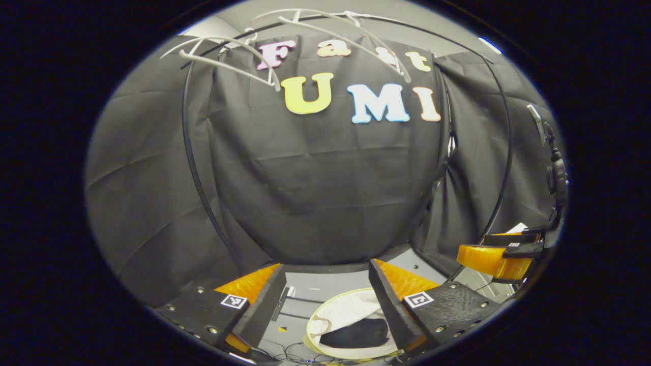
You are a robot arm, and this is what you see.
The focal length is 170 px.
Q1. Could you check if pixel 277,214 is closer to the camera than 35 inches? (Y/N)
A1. Y

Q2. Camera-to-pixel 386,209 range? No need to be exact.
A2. 24 inches

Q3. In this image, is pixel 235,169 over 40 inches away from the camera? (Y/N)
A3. N

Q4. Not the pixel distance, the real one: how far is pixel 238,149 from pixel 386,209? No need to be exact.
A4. 25 inches

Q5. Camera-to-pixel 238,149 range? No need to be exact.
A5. 21 inches

